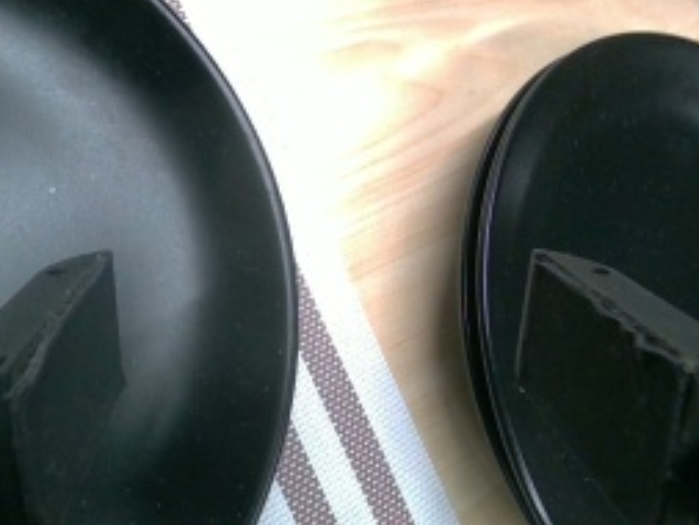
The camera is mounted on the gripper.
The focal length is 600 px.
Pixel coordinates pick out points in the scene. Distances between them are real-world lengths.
Euclidean pixel (559, 20)–pixel (611, 330):
21.8 centimetres
greater camera distance (pixel (274, 205), pixel (451, 507)):
pixel (451, 507)
pixel (274, 205) / pixel (186, 357) distance:
4.5 centimetres
